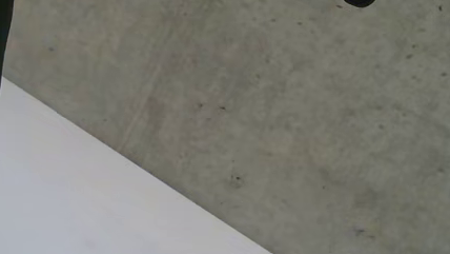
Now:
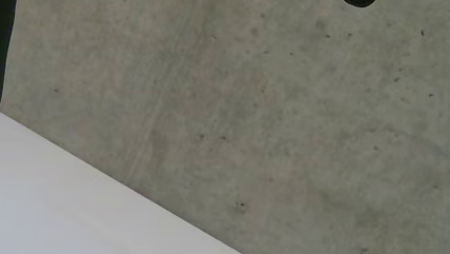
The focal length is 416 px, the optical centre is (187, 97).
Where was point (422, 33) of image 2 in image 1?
[439, 8]
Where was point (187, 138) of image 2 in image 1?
[185, 107]
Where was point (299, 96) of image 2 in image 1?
[304, 68]
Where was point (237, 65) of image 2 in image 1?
[242, 33]
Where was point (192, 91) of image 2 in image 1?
[193, 57]
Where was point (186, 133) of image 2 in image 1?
[184, 101]
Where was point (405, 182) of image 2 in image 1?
[409, 164]
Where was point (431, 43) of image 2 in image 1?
[449, 20]
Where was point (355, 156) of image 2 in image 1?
[359, 134]
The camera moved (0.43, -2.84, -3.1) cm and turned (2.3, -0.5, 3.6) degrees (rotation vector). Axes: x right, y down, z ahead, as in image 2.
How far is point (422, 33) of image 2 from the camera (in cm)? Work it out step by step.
In image 1: (439, 8)
Lens distortion: small
Corrected for the turn = (439, 8) rotated by (-2.3, 0.5, -3.6) degrees = (436, 9)
Disparity in y = 9 - 33 = -24 px
Pixels from centre = 9 - 97 = -88 px
Depth = (focal length * move down - pixels from centre * move ahead) / disparity = (416 * (-2.84) - (-88) * (-3.1)) / (-24) = (-1181.44 - 272.8) / (-24) = -1454.24 / (-24) = 60.6 cm
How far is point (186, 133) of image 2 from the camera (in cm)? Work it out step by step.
In image 1: (184, 101)
Lens distortion: small
Corrected for the turn = (184, 101) rotated by (-2.3, 0.5, -3.6) degrees = (188, 118)
Disparity in y = 118 - 133 = -15 px
Pixels from centre = 118 - 97 = 21 px
Depth = (focal length * move down - pixels from centre * move ahead) / disparity = (416 * (-2.84) - 21 * (-3.1)) / (-15) = (-1181.44 - (-65.1)) / (-15) = -1116.34 / (-15) = 74.4 cm
